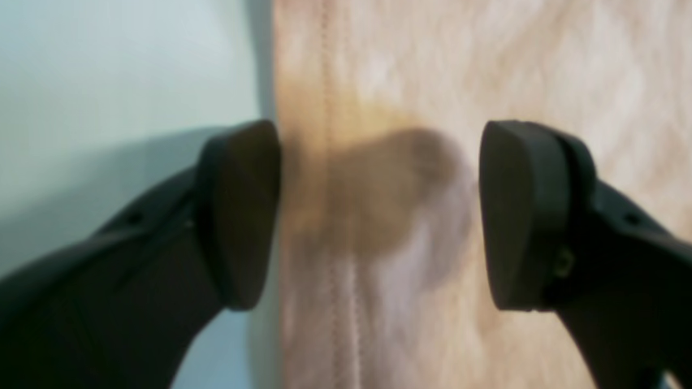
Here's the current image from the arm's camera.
Operator: Depth ordering question: the T-shirt at pixel (594, 84) in front of the spot at pixel (129, 221) relative to the camera?
A: Yes B: No
Robot: B: No
Operator: How far apart, point to point, are the T-shirt at pixel (594, 84) and the spot at pixel (256, 382)?
A: 32 millimeters B: 134 millimeters C: 16 millimeters D: 66 millimeters
Robot: B: 134 millimeters
Operator: For this image, determine the depth of the spot at pixel (256, 382).
A: 231 millimeters B: 125 millimeters C: 68 millimeters
Robot: B: 125 millimeters
